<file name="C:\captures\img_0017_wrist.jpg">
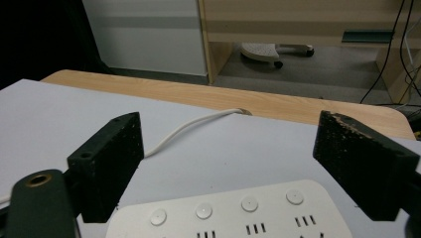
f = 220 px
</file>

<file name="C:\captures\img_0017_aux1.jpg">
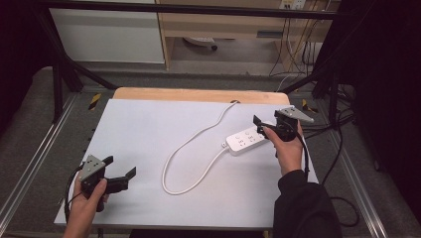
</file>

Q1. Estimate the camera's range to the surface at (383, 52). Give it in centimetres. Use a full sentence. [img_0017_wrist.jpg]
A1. The distance between the camera and the surface at (383, 52) comes out to 154.9 cm.

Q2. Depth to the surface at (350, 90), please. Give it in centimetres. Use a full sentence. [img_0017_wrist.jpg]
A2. The distance between the camera and the surface at (350, 90) comes out to 138.8 cm.

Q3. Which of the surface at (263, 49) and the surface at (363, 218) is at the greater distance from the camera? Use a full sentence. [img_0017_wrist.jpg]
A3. Comparing the surface at (363, 218) and the surface at (263, 49), the more distant object is the surface at (263, 49).

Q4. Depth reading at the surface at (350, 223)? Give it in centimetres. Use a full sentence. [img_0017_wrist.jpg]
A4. The surface at (350, 223) appears at a camera distance of 20.4 cm.

